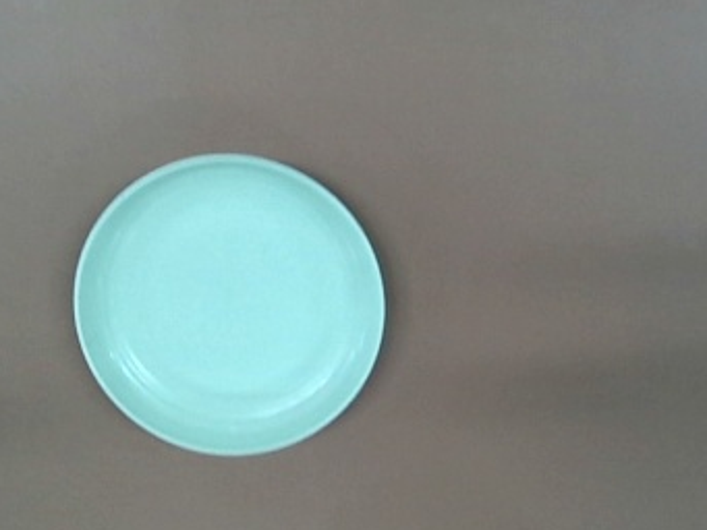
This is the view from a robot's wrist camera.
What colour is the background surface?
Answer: Brownish grey
What's the depth of the spot at column 266, row 61 in this frame?
Answer: about 50.0 centimeters
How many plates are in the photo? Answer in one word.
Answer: One
Compute the depth of the green plate at column 231, row 303 in camera coordinates.
Answer: about 52.9 centimeters
What's the distance from my viewpoint to the spot at column 328, row 21?
Answer: about 49.6 centimeters
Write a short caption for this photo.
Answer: An empty mint-green plate sits on a plain brownish-grey surface.
What's the depth to the spot at column 276, row 321?
Answer: about 53.2 centimeters
